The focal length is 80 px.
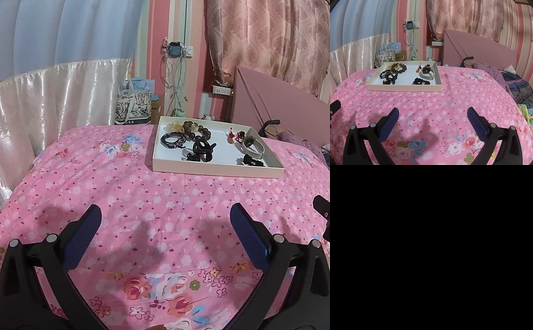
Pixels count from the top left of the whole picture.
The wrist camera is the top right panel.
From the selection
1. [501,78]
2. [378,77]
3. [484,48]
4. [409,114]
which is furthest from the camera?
[484,48]

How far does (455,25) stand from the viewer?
3.159ft

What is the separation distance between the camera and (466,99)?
0.935ft

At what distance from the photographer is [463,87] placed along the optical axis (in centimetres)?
33.6

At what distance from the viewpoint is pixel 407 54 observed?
117.3 cm

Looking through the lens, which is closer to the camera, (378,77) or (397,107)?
(397,107)

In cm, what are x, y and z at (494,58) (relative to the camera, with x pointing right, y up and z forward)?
(116.4, 44.8, 116.2)

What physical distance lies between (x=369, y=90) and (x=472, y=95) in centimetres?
44.5

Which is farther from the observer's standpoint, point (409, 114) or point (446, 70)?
point (446, 70)

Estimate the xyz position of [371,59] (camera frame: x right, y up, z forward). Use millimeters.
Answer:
(-540, 206, 580)

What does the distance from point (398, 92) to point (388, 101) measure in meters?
0.057

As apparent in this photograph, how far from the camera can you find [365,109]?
21.7 cm

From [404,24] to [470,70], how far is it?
3.427 feet

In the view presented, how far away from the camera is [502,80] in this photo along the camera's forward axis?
74.8 cm

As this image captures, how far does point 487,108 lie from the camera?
24.4 centimetres

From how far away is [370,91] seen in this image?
0.297 metres

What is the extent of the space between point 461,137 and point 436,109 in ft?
0.376
